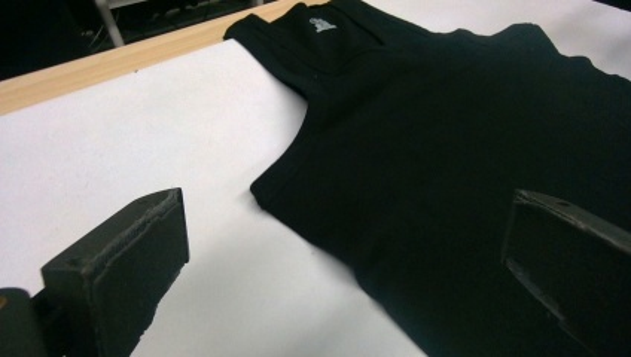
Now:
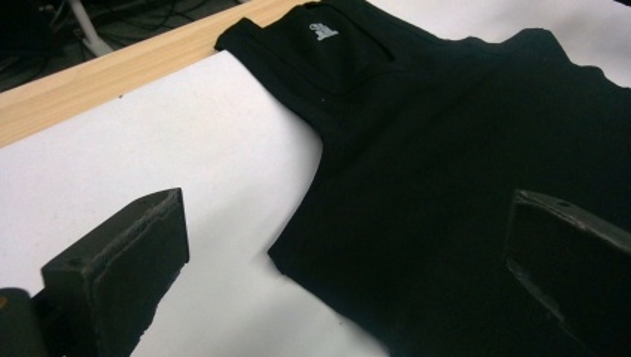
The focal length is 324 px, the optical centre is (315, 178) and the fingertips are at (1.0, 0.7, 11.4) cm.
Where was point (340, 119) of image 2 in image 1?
[328, 90]
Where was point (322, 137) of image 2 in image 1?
[309, 104]
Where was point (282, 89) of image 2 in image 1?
[279, 68]
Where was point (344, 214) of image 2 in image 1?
[324, 163]
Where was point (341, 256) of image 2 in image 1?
[319, 197]
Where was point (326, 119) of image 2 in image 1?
[316, 91]
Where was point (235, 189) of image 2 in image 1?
[228, 143]
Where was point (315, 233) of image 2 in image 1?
[296, 176]
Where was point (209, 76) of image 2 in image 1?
[215, 58]
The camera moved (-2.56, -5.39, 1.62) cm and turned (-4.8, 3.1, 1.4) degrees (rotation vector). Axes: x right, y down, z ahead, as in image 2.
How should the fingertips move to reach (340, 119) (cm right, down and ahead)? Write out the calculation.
Match in image 1: (328, 90)
Lens distortion: small
With the camera's turn undone = (328, 90) rotated by (4.8, -3.1, -1.4) degrees = (308, 60)
Disparity in y = 60 − 119 = -59 px
Pixels from centre = 60 − 178 = -118 px
Depth = (focal length × move down − pixels from centre × move ahead) / disparity = (324 × (-5.39) − (-118) × 1.62) / (-59) = (-1746.36 − (-191.16)) / (-59) = -1555.2 / (-59) = 26.4 cm
Right of the camera = (x − centre x) × depth / focal length = (340 − 315) × 26.4 / 324 = 2.0 cm
Down from the camera = (y − centre y) × depth / focal length = (119 − 178) × 26.4 / 324 = -4.8 cm
Offset = (right, down, depth) − fingertips = (2.0, -4.8, 26.4) − (1.0, 0.7, 11.4) = (1.0, -5.5, 15.0) cm
Is that point where the fingertips would close? no
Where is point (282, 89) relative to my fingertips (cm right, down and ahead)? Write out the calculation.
Match in image 1: (279, 68)
Lens distortion: small
With the camera's turn undone = (279, 68) rotated by (4.8, -3.1, -1.4) degrees = (256, 37)
Disparity in y = 37 − 89 = -52 px
Pixels from centre = 37 − 178 = -141 px
Depth = (focal length × move down − pixels from centre × move ahead) / disparity = (324 × (-5.39) − (-141) × 1.62) / (-52) = (-1746.36 − (-228.42)) / (-52) = -1517.94 / (-52) = 29.2 cm
Right of the camera = (x − centre x) × depth / focal length = (282 − 315) × 29.2 / 324 = -3.0 cm
Down from the camera = (y − centre y) × depth / focal length = (89 − 178) × 29.2 / 324 = -8.0 cm
Offset = (right, down, depth) − fingertips = (-3.0, -8.0, 29.2) − (1.0, 0.7, 11.4) = (-4.0, -8.7, 17.8) cm
Is that point where the fingertips would close? no
